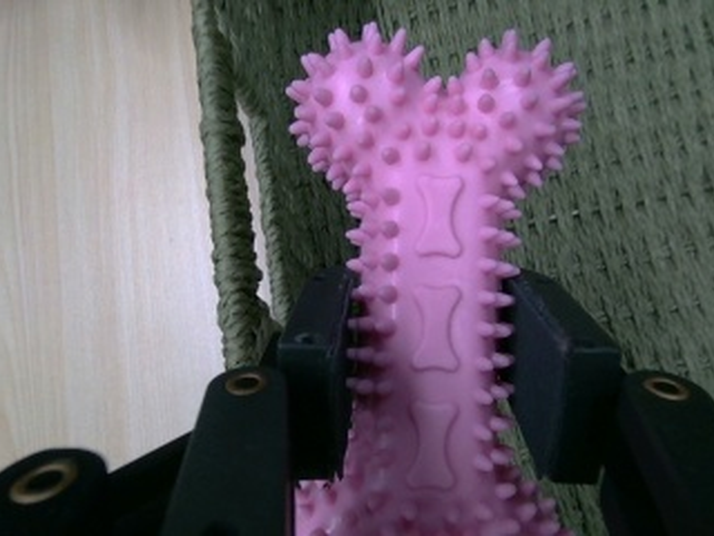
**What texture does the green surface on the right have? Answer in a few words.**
A woven, wicker-like texture

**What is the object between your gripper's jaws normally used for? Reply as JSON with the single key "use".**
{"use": "a chew toy for a dog"}

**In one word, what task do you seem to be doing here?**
Grasping

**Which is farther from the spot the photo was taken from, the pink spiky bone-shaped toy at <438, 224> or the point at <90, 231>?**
point at <90, 231>

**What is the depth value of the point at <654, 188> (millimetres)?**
225

